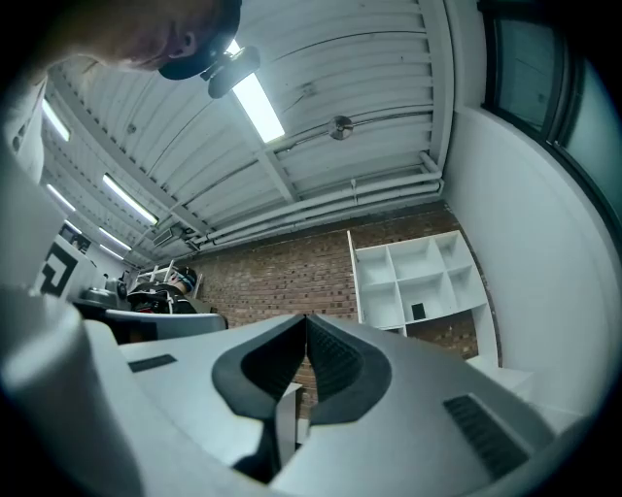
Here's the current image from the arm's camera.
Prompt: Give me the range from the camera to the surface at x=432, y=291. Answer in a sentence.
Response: The surface at x=432, y=291 appears at a camera distance of 1.02 metres.

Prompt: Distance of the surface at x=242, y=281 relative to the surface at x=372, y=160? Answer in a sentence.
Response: The distance separating the surface at x=372, y=160 and the surface at x=242, y=281 is roughly 2.29 metres.

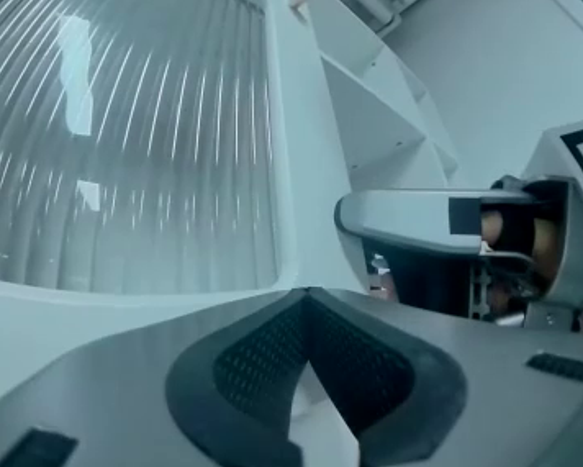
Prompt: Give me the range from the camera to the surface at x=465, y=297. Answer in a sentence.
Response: The surface at x=465, y=297 appears at a camera distance of 0.14 metres.

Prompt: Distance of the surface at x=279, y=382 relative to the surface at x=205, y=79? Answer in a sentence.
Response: The distance separating the surface at x=205, y=79 and the surface at x=279, y=382 is roughly 0.17 metres.

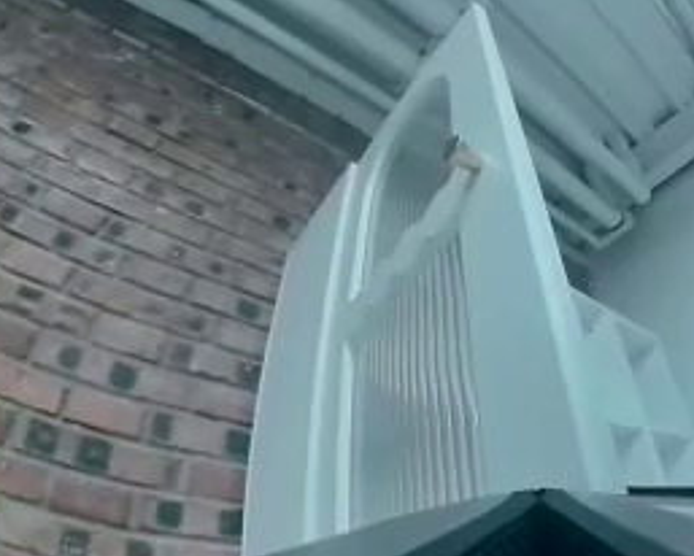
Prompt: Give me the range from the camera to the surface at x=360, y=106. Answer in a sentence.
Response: The surface at x=360, y=106 appears at a camera distance of 1.26 metres.

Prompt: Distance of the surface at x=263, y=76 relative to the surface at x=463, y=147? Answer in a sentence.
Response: The distance separating the surface at x=463, y=147 and the surface at x=263, y=76 is roughly 1.11 metres.

